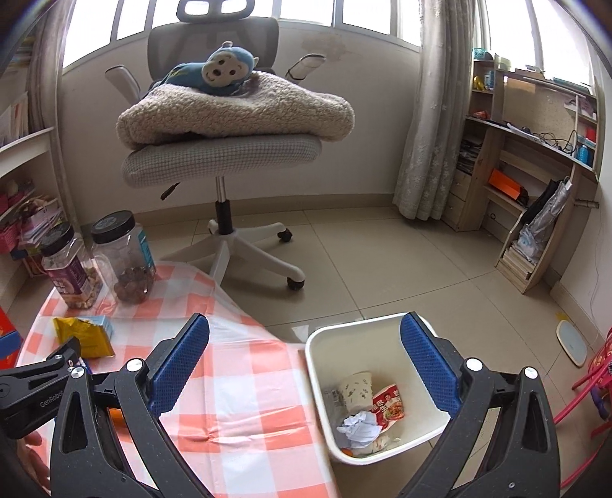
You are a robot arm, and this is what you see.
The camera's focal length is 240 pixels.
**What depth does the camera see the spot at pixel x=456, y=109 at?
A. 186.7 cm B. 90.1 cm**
B.

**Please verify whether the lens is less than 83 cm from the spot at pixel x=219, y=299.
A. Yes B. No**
A.

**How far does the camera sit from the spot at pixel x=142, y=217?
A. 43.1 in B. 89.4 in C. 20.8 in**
A.

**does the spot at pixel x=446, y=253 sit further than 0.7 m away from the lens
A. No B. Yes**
B.

